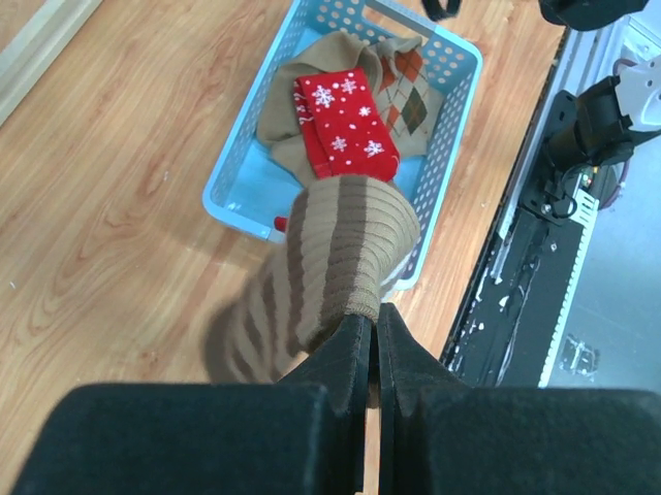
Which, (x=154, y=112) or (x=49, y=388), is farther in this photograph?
(x=154, y=112)

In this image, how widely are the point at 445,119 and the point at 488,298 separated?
0.22m

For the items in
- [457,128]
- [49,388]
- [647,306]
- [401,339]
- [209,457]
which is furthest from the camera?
[647,306]

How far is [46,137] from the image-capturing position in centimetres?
46.2

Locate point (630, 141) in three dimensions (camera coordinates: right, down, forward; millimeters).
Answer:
(330, -117, 455)

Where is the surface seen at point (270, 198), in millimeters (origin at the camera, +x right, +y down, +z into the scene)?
(-63, -53, 491)

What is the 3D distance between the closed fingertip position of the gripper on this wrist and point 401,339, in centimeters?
4.5

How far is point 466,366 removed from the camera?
0.51 metres

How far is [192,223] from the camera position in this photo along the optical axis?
1.553 ft

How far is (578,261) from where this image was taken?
56.1 centimetres

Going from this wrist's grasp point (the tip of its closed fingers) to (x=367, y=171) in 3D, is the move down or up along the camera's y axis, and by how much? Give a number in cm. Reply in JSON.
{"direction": "up", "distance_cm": 10.1}

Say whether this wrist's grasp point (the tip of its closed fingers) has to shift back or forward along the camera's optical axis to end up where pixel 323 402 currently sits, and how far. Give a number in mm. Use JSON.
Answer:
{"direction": "back", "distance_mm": 108}

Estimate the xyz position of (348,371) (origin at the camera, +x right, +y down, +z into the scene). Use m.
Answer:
(0.004, 0.024, 0.085)

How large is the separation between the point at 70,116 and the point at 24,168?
0.07 metres

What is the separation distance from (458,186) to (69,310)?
436 millimetres

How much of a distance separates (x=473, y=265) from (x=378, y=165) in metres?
0.17

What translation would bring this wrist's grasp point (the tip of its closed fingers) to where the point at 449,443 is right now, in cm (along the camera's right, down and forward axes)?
(-0.8, -0.6, -11.7)

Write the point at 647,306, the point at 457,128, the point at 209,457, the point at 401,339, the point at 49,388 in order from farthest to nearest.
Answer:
the point at 647,306, the point at 457,128, the point at 49,388, the point at 401,339, the point at 209,457

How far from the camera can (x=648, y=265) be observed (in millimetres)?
586

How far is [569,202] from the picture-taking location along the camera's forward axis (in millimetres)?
565

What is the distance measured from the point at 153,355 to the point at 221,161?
0.642 feet

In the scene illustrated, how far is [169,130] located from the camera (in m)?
0.49

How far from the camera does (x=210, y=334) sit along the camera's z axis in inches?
17.91

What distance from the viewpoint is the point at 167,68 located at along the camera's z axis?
1.643 feet

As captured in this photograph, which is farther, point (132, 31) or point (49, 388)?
point (132, 31)

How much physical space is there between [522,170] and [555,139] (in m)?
0.06
